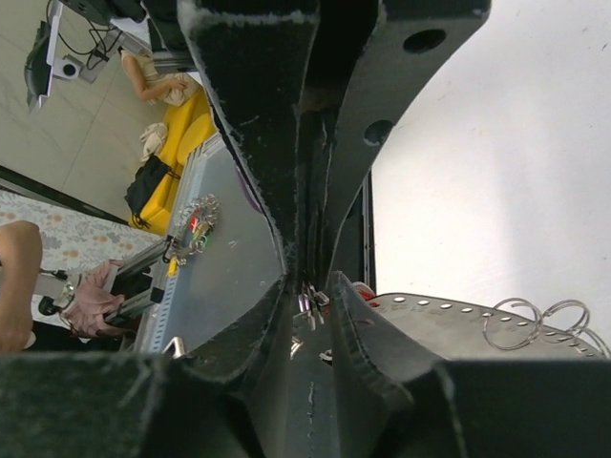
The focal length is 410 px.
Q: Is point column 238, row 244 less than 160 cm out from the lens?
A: Yep
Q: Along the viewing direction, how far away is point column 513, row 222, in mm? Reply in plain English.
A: From the viewpoint of this photo, point column 513, row 222 is 372 mm away.
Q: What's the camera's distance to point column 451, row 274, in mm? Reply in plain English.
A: Measured from the camera, point column 451, row 274 is 395 mm away.
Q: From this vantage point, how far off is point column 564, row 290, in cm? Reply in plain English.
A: Point column 564, row 290 appears at a camera distance of 31.7 cm.
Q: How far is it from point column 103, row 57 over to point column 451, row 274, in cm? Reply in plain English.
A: distance from point column 103, row 57 to point column 451, row 274 is roughly 78.1 cm
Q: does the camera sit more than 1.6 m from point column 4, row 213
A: Yep
